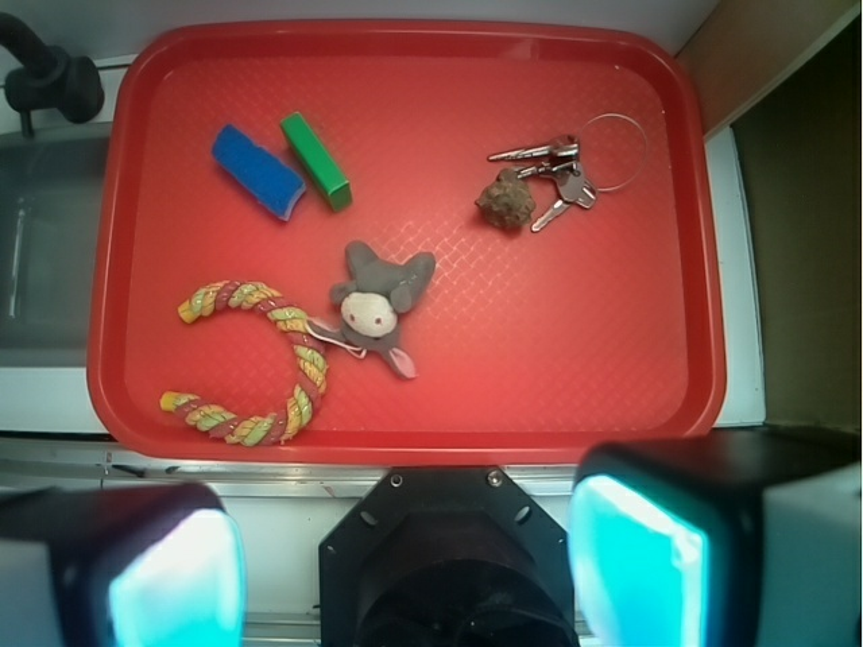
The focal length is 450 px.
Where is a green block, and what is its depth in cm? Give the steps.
Pixel: (314, 159)
Opposite edges: (288, 116), (347, 206)
Span in the image = sqrt((347 - 288)^2 + (206 - 116)^2) = 108 px
Real span: about 6.8 cm
Depth = focal length * real span / span in the image = 450 * 6.8 / 108 = 28.3 cm
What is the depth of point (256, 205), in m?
0.30
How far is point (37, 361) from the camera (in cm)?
30.4
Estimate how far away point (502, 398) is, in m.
0.29
